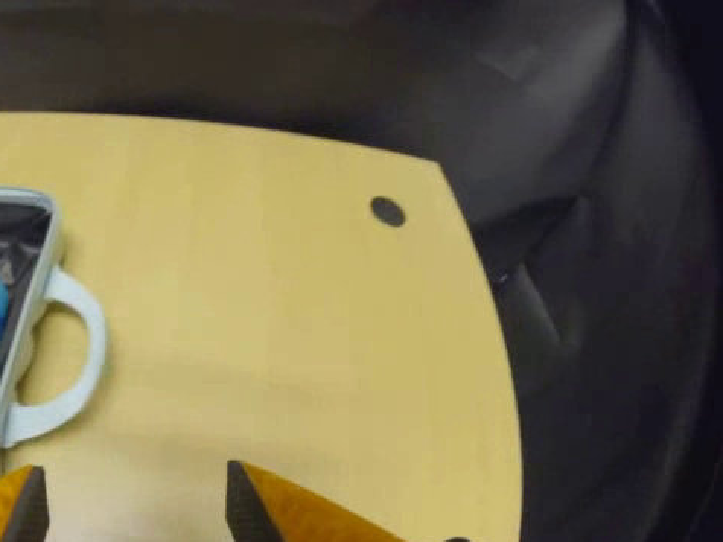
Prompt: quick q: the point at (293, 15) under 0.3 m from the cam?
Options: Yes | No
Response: No

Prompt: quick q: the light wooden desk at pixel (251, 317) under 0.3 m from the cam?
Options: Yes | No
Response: No

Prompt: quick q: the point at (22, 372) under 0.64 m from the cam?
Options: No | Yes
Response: Yes

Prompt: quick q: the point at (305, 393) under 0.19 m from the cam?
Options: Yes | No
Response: No

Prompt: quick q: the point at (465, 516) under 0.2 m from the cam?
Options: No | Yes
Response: No

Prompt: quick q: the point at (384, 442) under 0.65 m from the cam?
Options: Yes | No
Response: Yes

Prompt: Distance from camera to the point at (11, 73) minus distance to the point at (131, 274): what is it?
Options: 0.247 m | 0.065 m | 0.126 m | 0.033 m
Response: 0.126 m

